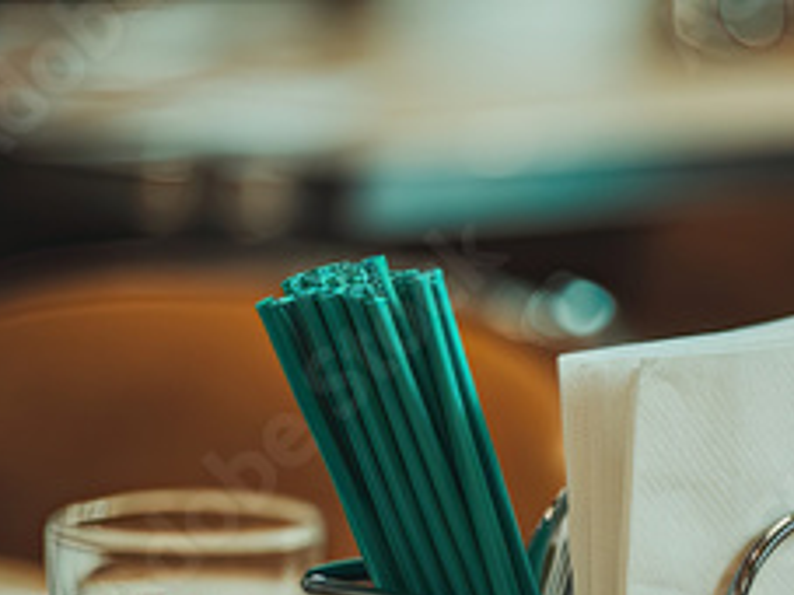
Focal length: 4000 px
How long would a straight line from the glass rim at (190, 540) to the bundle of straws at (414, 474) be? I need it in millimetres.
240 millimetres.
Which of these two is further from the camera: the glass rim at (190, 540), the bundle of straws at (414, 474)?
The glass rim.
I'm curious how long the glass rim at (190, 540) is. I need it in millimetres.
87 millimetres.
